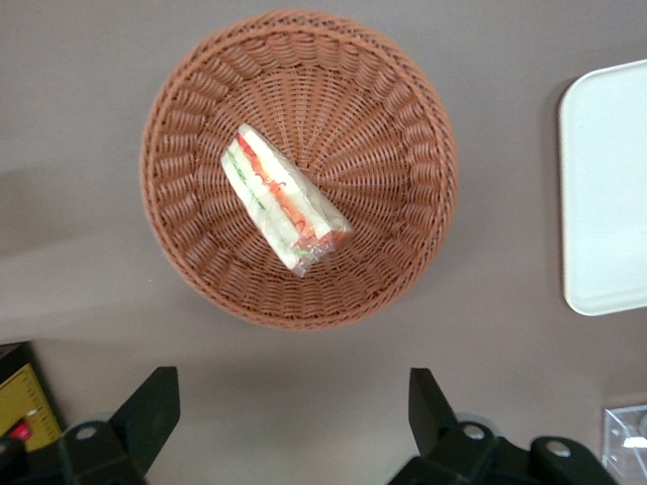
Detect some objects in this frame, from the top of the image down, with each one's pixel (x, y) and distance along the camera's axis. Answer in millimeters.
- brown wicker basket: [343, 101], 375 mm
- white plastic tray: [604, 113], 390 mm
- wrapped sandwich: [299, 223], 307 mm
- yellow and black box: [28, 412], 454 mm

